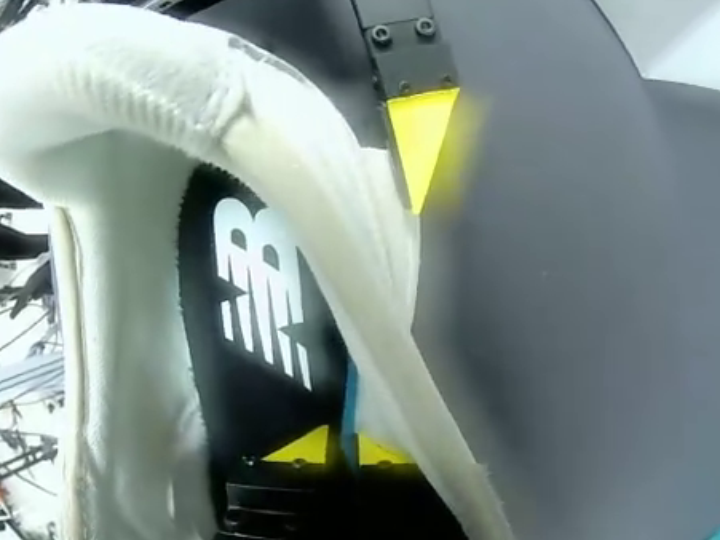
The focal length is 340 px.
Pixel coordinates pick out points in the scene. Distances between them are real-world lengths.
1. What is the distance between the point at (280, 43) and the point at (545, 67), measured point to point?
Approximately 120 mm.
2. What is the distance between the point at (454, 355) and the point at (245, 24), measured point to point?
Approximately 188 mm.
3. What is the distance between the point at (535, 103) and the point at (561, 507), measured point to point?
Approximately 180 mm.
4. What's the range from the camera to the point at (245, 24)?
The point at (245, 24) sits about 136 mm away.
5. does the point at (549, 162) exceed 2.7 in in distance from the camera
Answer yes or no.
Yes.
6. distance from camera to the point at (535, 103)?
Around 112 mm.
